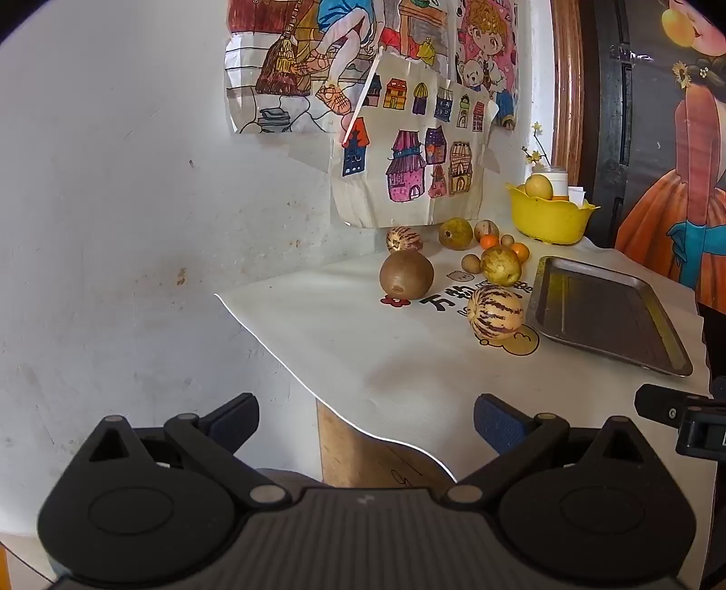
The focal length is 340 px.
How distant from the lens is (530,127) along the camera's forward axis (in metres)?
0.669

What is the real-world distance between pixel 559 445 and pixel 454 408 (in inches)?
5.78

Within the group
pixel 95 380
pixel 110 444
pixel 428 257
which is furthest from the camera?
pixel 428 257

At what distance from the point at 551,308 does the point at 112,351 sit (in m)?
0.521

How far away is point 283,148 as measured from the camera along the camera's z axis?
35.3cm

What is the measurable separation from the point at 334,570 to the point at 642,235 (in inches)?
43.53

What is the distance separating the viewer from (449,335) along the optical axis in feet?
1.009

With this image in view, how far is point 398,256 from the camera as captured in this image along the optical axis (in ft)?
1.179

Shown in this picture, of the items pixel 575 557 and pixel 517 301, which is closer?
pixel 575 557

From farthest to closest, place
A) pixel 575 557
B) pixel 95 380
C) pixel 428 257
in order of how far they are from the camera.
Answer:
pixel 428 257 → pixel 95 380 → pixel 575 557

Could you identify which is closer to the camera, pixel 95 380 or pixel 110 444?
pixel 110 444

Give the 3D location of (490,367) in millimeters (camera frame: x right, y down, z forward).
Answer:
(104, 44, 264)

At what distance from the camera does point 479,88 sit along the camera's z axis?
52.1 cm

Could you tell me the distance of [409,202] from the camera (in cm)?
50.7

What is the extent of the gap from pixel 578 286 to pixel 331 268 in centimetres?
36.5

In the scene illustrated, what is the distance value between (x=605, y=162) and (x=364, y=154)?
2.646 ft

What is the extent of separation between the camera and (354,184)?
1.421 ft

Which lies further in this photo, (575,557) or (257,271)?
(257,271)

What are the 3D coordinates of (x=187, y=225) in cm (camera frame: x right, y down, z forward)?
(-19.2, -9.6, 31.7)

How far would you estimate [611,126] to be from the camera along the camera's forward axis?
2.184 feet

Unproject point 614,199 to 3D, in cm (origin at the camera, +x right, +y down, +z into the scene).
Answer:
(74.1, -34.2, 75.4)

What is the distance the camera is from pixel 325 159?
0.395m

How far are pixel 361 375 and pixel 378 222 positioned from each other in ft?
0.915
